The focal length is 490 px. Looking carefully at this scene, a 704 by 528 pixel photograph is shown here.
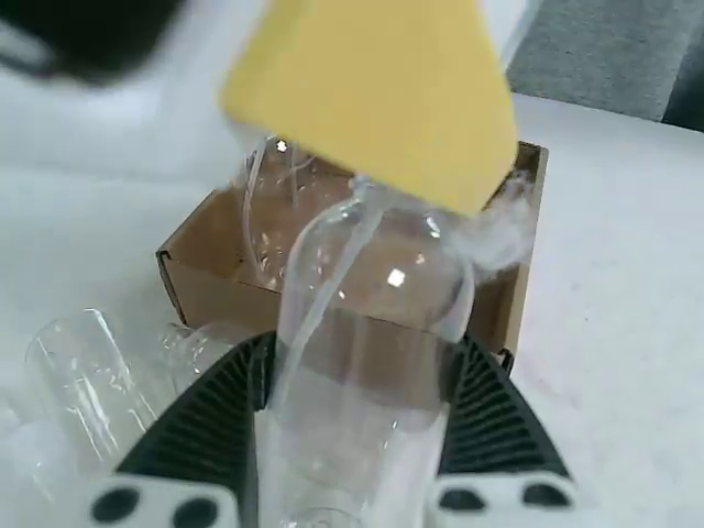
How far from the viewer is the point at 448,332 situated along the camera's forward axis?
0.13 m

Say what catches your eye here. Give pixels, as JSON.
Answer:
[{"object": "clear bottle", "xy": [369, 314]}]

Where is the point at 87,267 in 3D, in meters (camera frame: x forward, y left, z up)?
(0.306, 0.169, -0.002)

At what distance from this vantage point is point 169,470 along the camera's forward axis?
3.24 inches

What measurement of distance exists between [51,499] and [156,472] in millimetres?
158

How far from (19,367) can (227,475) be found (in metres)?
0.22

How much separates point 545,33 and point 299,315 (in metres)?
0.44

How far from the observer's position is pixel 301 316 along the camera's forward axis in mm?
132

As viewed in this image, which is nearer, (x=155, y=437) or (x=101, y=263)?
(x=155, y=437)

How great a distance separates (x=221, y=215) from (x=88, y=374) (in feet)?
0.34

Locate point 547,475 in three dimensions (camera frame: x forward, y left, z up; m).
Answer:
(0.079, -0.029, -0.034)

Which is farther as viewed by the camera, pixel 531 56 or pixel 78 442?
pixel 531 56

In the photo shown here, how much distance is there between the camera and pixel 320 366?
0.14m

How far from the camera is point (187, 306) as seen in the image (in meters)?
0.25

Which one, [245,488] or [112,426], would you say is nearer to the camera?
[245,488]

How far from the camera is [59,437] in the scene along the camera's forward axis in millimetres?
218

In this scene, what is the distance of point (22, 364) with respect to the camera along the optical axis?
25.1cm

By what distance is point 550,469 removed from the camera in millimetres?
81
